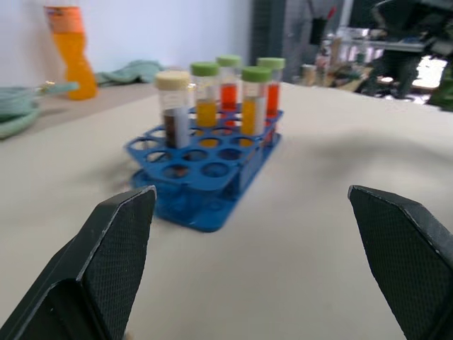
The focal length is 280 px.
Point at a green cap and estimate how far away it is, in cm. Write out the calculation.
Pixel: (252, 74)
Edge pixels: (242, 73), (270, 75)
Size in pixels = √((270 - 242)² + (75 - 73)²) = 28 px
Physical size ≈ 3.1 cm
Distance = focal length · physical size / size in pixels = 280 · 3.1 / 28 = 31.0 cm
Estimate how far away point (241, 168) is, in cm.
27.8
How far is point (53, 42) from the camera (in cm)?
60.7
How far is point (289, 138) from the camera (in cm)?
43.3
